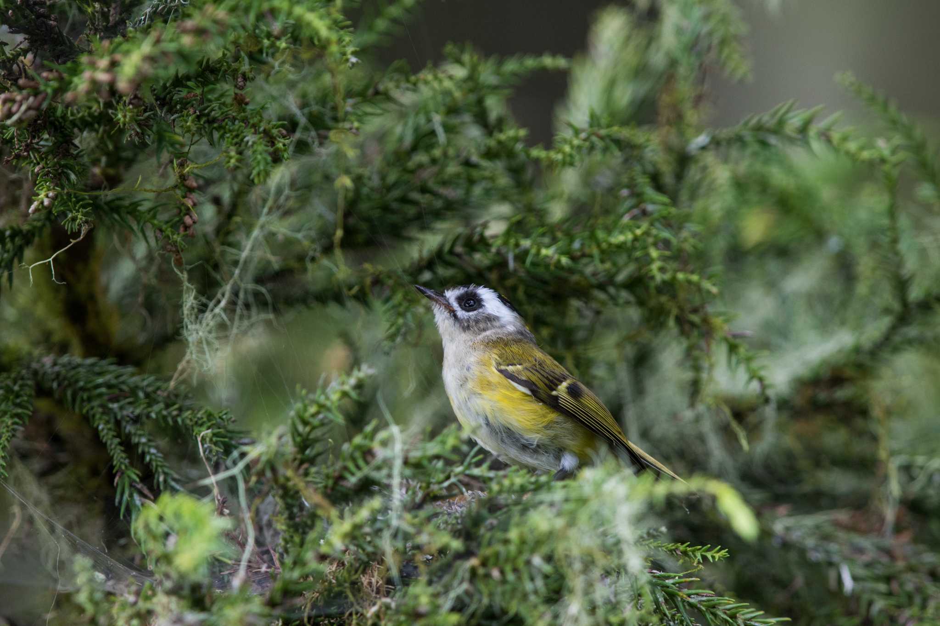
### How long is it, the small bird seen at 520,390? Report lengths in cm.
8.8

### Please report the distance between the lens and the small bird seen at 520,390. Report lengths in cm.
27.4

